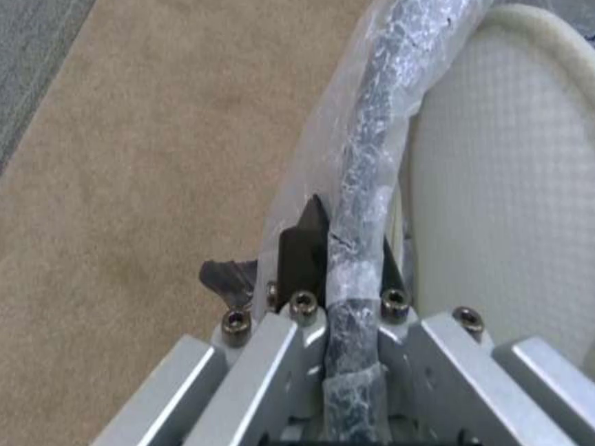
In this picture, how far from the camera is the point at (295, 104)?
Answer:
About 0.594 m.
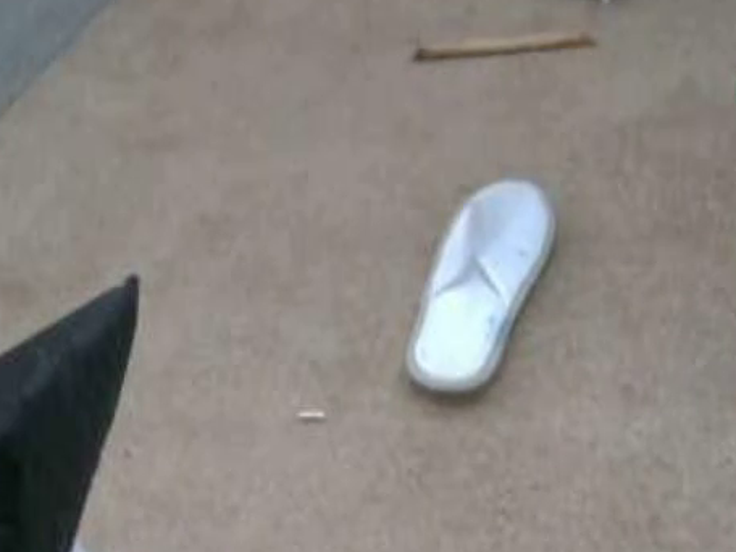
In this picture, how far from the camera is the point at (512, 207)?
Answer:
About 0.802 m.
